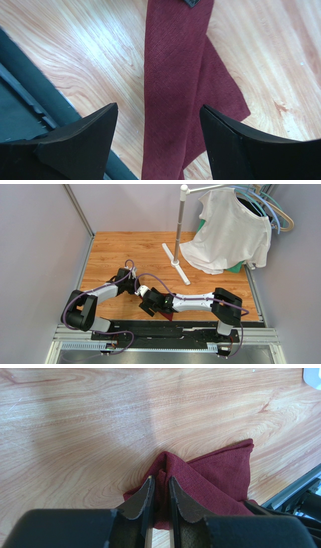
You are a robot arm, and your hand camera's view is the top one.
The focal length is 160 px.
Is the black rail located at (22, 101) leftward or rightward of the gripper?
Pretty sure it's left.
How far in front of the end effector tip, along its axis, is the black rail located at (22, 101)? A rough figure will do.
0.02 m or so.
